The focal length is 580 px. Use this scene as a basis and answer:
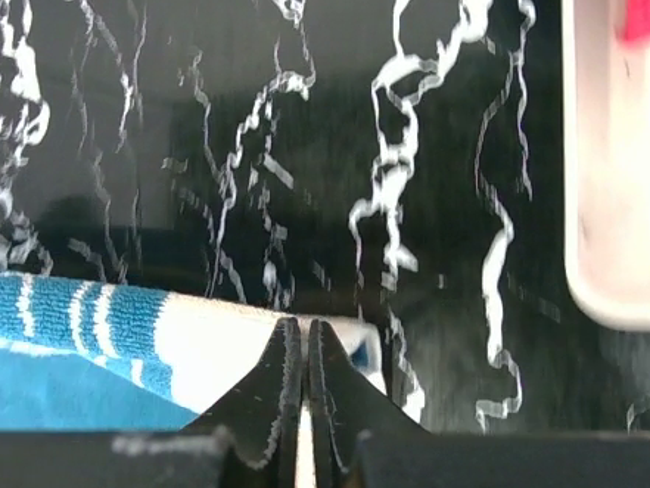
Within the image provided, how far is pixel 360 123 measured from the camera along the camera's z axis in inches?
9.08

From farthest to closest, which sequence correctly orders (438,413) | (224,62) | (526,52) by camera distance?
1. (224,62)
2. (438,413)
3. (526,52)

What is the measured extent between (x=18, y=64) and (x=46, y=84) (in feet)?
0.072

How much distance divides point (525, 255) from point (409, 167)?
5.5cm

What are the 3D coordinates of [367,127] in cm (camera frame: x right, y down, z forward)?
(1.7, -4.6, 23.0)

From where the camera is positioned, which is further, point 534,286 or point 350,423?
point 534,286

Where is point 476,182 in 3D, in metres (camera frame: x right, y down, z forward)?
(0.056, -0.023, 0.217)

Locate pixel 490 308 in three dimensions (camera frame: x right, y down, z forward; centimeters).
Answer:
(6.2, 2.5, 21.8)

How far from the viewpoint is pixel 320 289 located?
24.2cm

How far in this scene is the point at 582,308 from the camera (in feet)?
0.679

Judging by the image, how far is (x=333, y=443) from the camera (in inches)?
2.87

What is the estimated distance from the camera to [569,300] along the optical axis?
0.208 meters

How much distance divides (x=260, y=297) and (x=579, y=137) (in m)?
0.144

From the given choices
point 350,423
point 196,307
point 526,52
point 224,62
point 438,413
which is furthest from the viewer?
point 224,62

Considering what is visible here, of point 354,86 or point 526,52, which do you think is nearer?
point 526,52

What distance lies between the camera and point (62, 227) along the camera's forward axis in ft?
0.949

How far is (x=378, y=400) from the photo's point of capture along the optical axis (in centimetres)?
9.1

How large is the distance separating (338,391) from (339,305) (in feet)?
0.477

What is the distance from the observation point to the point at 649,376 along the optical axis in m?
0.201

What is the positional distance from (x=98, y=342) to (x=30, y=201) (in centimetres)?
15.2

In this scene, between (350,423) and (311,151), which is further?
(311,151)

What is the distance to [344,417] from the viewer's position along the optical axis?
84mm

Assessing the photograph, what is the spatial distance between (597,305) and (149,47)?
214mm
